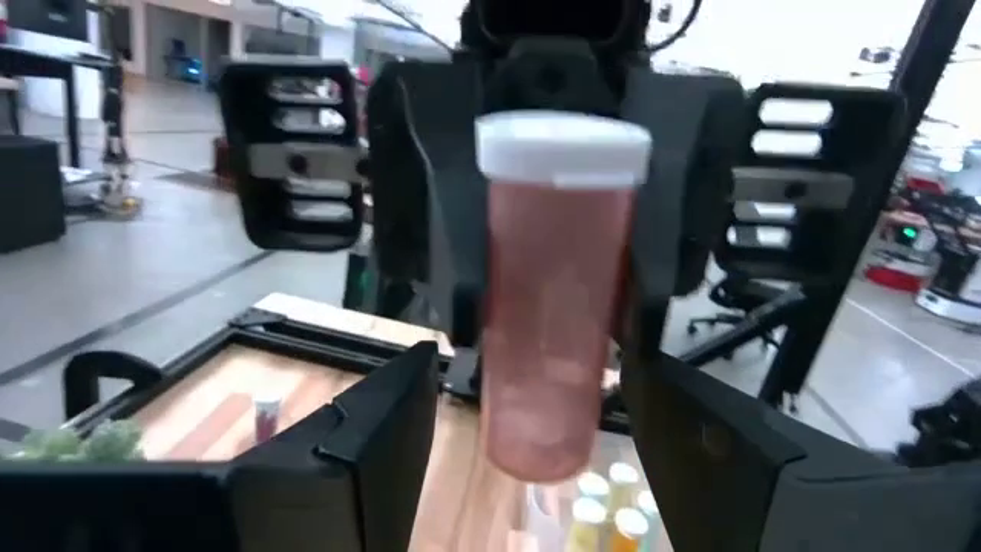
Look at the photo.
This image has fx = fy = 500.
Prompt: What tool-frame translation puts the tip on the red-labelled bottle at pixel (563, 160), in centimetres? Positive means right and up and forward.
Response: [+0.0, +4.7, -2.2]

